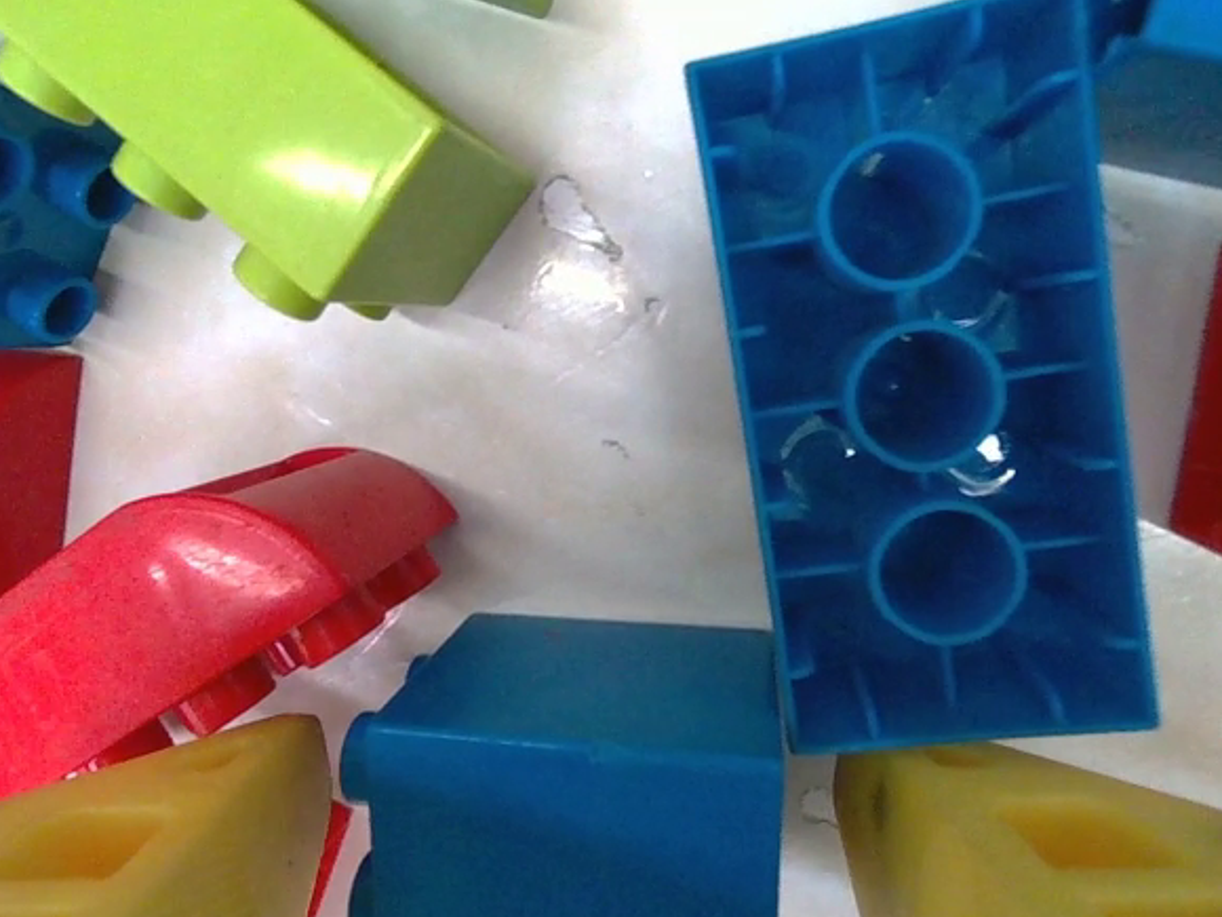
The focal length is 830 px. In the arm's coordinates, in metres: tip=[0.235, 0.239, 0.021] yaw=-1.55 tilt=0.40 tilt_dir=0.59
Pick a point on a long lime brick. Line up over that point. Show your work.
Long lime brick: at (222, 106)
Spot straight below the gripper: (583, 756)
Gap right in the image ~ -0.027 m
Gap up in the image ~ 0.068 m
Image right, in the arm's axes = (cos(yaw), sin(yaw)) = (cos(-1.55), sin(-1.55)) = (0.021, -1.000)
Image up, in the arm's axes = (-sin(yaw), cos(yaw)) = (1.000, 0.021)
Move = gap right * image right + gap up * image up = -0.027 * (0.021, -1.000) + 0.068 * (1.000, 0.021) = (0.067, 0.028) m
Goal = tip + move = (0.235, 0.239) + (0.067, 0.028) = (0.302, 0.267) m
Distance to move = sqrt(0.067**2 + 0.028**2) = 0.073 m
Lined up already (within 0.02 m)? 0.073 >= 0.02, so no
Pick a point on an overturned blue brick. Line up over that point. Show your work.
Overturned blue brick: at (936, 372)
Spot straight below the gripper: (583, 756)
Gap right in the image ~ 0.035 m
Gap up in the image ~ 0.043 m
Image right, in the arm's axes = (cos(yaw), sin(yaw)) = (cos(-1.55), sin(-1.55)) = (0.021, -1.000)
Image up, in the arm's axes = (-sin(yaw), cos(yaw)) = (1.000, 0.021)
Move = gap right * image right + gap up * image up = 0.035 * (0.021, -1.000) + 0.043 * (1.000, 0.021) = (0.044, -0.034) m
Goal = tip + move = (0.235, 0.239) + (0.044, -0.034) = (0.279, 0.205) m
Distance to move = sqrt(0.044**2 + (-0.034)**2) = 0.056 m
Lined up already (within 0.02 m)? 0.056 >= 0.02, so no
